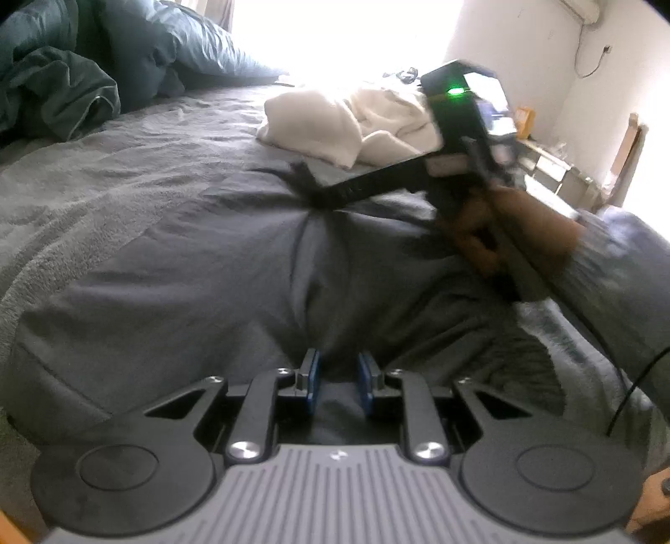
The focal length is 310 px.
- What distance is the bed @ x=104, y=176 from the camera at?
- Along the camera's viewing axis, the bed @ x=104, y=176 is 23.3 cm out.
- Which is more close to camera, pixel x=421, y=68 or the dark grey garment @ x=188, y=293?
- Between pixel x=421, y=68 and the dark grey garment @ x=188, y=293, the one that comes first in depth is the dark grey garment @ x=188, y=293.
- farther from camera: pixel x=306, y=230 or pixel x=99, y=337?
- Measured from the camera, the farther of pixel x=306, y=230 and pixel x=99, y=337 is pixel x=306, y=230.
